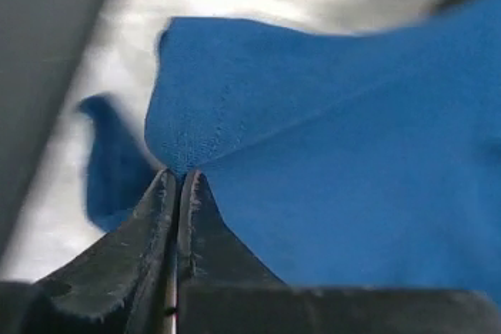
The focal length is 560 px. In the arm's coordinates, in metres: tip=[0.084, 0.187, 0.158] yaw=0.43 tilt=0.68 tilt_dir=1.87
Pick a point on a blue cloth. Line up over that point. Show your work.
Blue cloth: pixel (457, 150)
Spot straight below the gripper: (164, 94)
Error right in the picture ≈ 0.160 m
Error up in the picture ≈ -0.032 m
Picture right, in the arm's axes = (cos(yaw), sin(yaw)) = (cos(0.43), sin(0.43)) = (0.909, 0.417)
Picture up, in the arm's axes = (-sin(yaw), cos(yaw)) = (-0.417, 0.909)
Move = error right * picture right + error up * picture up = 0.160 * (0.909, 0.417) + (-0.032) * (-0.417, 0.909) = (0.159, 0.038) m
Goal = tip + move = (0.084, 0.187) + (0.159, 0.038) = (0.243, 0.225) m
Length of the move = sqrt(0.159^2 + 0.038^2) = 0.163 m
Lined up before moving (within 0.02 m)? 0.163 >= 0.02, so no
